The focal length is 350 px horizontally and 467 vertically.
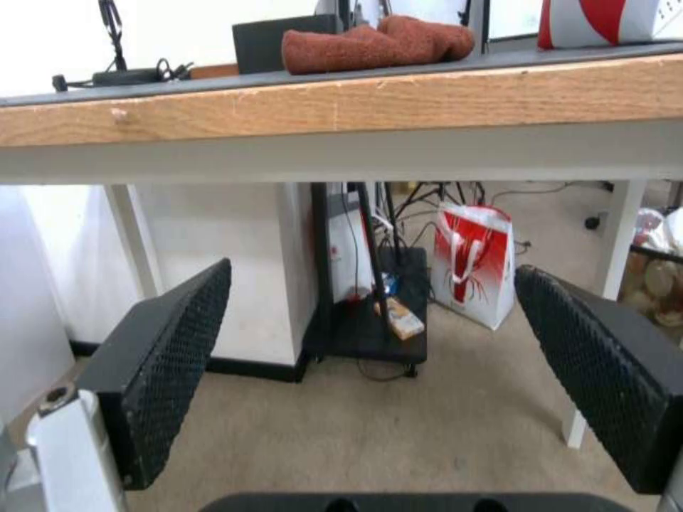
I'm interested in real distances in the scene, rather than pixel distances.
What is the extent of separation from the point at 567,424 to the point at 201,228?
1105 mm

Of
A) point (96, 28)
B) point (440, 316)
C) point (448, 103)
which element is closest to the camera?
point (448, 103)

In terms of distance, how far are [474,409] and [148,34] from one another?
1.21 m

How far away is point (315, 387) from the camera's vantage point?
3.755 feet

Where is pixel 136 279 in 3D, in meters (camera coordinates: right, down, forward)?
(-0.672, 0.053, 1.132)

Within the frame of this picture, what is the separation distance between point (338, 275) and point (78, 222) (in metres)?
0.88

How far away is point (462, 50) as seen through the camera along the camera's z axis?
0.873ft

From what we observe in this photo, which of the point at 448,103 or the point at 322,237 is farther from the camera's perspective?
the point at 322,237

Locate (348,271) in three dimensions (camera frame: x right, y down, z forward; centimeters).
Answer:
(2.7, 3.7, 125.9)

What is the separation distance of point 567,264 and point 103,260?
2.00 metres

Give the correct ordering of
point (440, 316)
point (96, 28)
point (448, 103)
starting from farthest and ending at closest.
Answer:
point (440, 316), point (96, 28), point (448, 103)

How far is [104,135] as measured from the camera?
9.80 inches

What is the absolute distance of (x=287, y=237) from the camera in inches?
41.94

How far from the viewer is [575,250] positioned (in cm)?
180.1

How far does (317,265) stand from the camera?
117.4 cm

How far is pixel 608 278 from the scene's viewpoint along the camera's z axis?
0.74 m

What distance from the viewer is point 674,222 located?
3.734ft

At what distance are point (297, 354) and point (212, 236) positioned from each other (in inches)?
15.58

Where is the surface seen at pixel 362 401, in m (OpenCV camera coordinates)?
(0.066, 0.336, 1.080)

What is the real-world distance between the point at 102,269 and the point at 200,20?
0.74m

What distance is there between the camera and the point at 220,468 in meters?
0.95

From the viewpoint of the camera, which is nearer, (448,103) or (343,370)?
(448,103)
